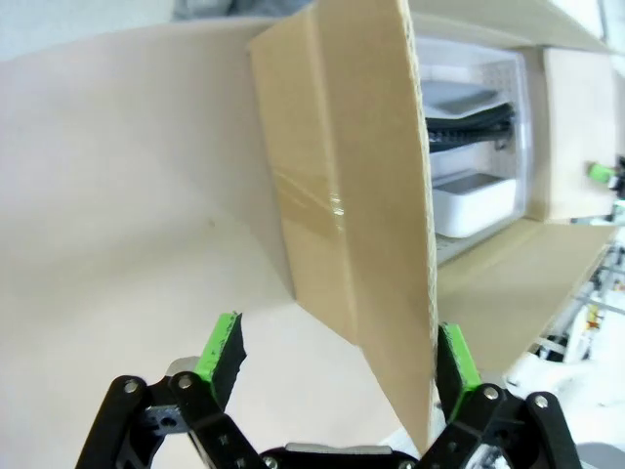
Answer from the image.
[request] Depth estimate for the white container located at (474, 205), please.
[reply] It's 33.5 cm away.
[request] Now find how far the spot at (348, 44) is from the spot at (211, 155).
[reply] 17.6 cm or so.
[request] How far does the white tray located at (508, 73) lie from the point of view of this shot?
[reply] The white tray located at (508, 73) sits about 36.3 cm away.
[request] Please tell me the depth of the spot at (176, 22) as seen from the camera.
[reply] Somewhere near 23.5 cm.
